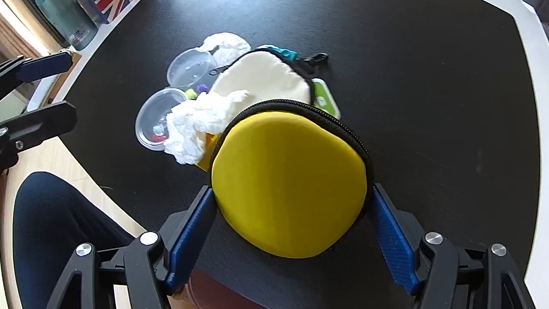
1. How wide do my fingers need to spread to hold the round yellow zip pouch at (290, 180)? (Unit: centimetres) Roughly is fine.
7 centimetres
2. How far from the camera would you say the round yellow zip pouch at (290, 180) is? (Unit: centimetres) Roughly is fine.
10 centimetres
